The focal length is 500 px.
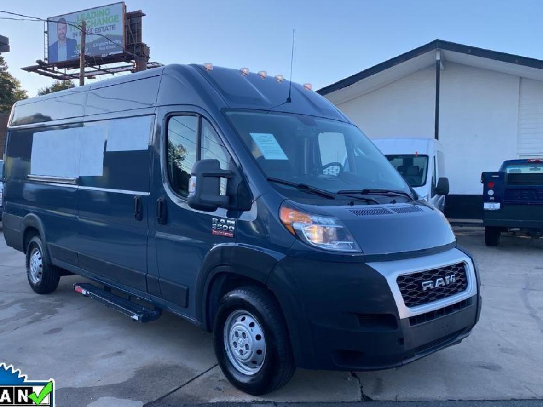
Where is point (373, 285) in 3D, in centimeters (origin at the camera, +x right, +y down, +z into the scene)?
(68, 55, 334)

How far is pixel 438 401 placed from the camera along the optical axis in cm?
388

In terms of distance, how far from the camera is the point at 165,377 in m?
4.26

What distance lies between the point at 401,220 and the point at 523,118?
14.3m

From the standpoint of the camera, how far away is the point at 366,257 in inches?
135

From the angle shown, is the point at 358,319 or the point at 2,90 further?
the point at 2,90

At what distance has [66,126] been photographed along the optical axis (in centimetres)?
624

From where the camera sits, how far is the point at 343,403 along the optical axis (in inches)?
151

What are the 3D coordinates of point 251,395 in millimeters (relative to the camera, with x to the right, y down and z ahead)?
(-154, 1509, 3883)

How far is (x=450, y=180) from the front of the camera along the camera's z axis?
16.8m

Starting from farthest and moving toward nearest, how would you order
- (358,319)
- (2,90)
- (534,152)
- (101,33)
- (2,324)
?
(2,90), (101,33), (534,152), (2,324), (358,319)

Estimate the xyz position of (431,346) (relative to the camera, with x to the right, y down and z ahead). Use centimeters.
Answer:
(118, 106, 369)

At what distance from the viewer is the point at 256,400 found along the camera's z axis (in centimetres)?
383

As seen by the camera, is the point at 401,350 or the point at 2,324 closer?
the point at 401,350

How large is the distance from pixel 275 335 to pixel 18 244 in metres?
5.45

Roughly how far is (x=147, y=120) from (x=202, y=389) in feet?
8.43

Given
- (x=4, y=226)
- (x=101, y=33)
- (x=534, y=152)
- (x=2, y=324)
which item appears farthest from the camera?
(x=101, y=33)

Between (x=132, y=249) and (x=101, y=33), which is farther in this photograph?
(x=101, y=33)

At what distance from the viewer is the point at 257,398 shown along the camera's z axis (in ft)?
12.6

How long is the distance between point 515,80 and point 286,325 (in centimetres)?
1529

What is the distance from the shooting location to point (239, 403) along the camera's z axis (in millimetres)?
3785

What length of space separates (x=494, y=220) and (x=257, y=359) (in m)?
8.41

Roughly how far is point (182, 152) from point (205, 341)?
6.69ft
